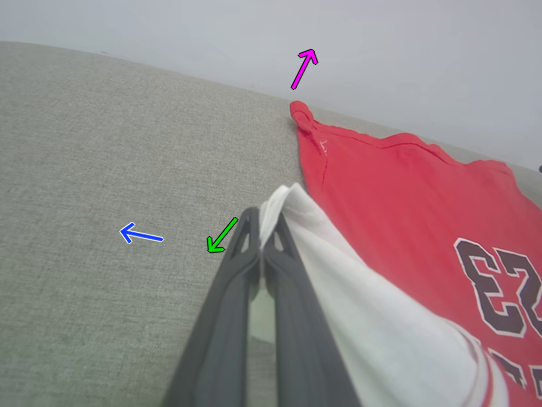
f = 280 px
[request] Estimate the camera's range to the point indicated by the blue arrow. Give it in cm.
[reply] 17.3 centimeters
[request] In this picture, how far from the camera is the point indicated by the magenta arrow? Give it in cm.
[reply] 48.3 centimeters
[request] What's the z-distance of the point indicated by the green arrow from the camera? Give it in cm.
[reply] 18.0 centimeters
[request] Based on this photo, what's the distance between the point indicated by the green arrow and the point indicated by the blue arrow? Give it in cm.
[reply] 5.5 centimeters
